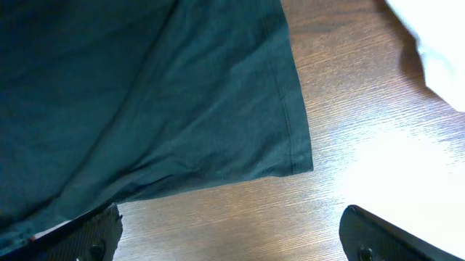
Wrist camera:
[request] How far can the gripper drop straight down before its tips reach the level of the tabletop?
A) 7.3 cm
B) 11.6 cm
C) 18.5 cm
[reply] C)
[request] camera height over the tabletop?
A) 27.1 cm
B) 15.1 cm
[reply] A)
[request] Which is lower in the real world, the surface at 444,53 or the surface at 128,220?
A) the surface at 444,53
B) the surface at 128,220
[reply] B)
